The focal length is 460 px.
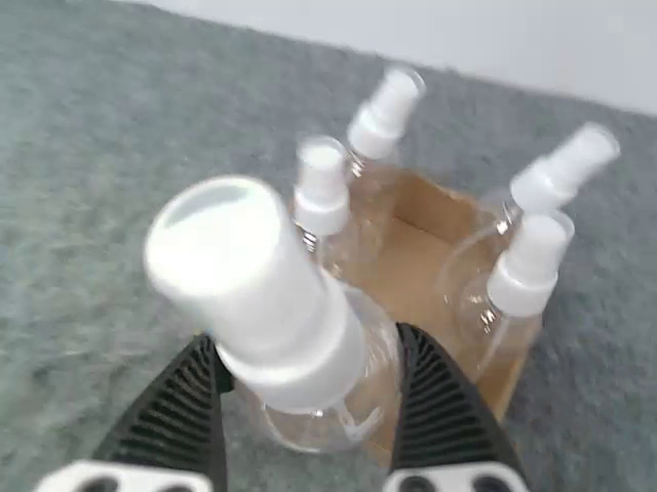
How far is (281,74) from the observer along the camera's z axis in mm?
414

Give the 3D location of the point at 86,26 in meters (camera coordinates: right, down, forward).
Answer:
(-0.238, -0.210, 0.438)

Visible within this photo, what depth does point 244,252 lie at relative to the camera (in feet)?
0.227

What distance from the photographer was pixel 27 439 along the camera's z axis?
0.252 meters

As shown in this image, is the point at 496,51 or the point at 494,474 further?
the point at 496,51

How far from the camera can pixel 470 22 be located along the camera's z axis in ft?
1.259

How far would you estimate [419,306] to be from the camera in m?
0.299

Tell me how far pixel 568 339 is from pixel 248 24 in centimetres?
38.7

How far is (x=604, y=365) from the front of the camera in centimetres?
28.6

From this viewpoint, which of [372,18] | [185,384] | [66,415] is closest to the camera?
[185,384]

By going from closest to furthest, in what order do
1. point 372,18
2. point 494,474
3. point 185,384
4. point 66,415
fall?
point 494,474, point 185,384, point 66,415, point 372,18

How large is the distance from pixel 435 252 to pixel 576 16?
0.218m

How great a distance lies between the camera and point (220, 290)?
0.068 meters

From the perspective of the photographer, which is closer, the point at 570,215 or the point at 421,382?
the point at 421,382

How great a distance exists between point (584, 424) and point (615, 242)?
13.7cm

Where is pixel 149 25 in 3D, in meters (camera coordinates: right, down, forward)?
(-0.180, -0.212, 0.442)

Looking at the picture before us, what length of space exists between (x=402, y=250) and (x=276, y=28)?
0.862ft

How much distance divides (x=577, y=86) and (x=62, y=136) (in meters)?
0.430

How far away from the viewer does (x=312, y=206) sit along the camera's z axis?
0.191 meters

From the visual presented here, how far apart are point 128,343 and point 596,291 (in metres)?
0.303

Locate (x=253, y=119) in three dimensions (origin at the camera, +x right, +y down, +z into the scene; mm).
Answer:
(-70, -106, 384)

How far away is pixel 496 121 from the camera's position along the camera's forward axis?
0.394 m
